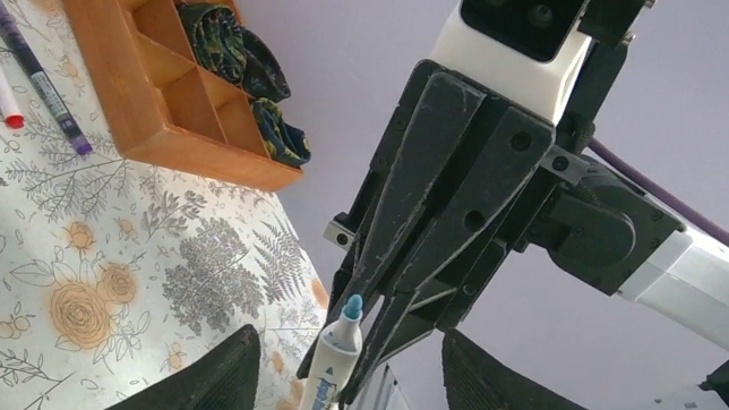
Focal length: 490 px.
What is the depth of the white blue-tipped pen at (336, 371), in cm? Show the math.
Real size: about 1.3 cm
Opposite edges: (311, 362), (350, 376)
Size in the image = sqrt((350 - 311)^2 + (376 - 362)^2) = 41 px
Distance from the camera = focal length * real size / size in the image = 490 * 1.3 / 41 = 15.5 cm
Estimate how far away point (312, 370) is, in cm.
16.0
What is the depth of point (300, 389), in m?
0.496
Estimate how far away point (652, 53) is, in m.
0.574
